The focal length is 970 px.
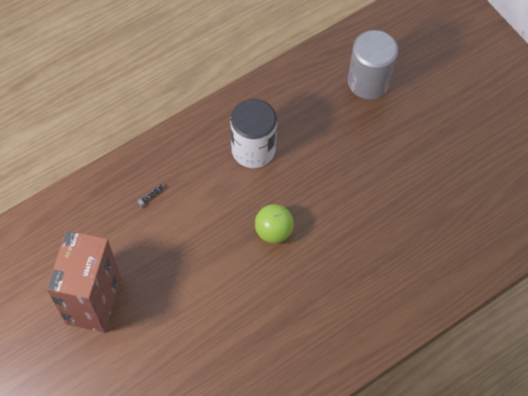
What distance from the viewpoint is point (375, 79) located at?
5.353 feet

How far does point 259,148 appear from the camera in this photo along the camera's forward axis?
1.57 m

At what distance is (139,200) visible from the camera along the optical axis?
62.64 inches

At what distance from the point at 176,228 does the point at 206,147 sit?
6.21 inches

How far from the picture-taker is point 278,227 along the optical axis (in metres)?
1.53

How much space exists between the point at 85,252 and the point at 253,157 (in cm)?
34.7

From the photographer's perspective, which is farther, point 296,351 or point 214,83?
point 214,83

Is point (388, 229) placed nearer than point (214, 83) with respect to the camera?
Yes

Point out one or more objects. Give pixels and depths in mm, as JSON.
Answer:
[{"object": "can", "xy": [372, 63], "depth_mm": 1596}]

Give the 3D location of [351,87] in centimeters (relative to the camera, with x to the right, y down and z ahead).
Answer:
(15.3, -19.2, 168.9)

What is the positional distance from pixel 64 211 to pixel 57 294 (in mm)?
251

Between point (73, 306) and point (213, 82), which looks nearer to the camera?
point (73, 306)

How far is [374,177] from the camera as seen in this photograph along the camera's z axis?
1630 mm

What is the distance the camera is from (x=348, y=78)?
169.4 centimetres

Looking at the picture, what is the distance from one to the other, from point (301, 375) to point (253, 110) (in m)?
0.42

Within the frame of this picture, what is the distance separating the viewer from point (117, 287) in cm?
153.3

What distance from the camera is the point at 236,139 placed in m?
1.57

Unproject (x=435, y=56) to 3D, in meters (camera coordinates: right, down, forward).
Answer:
(0.306, -0.253, 1.734)
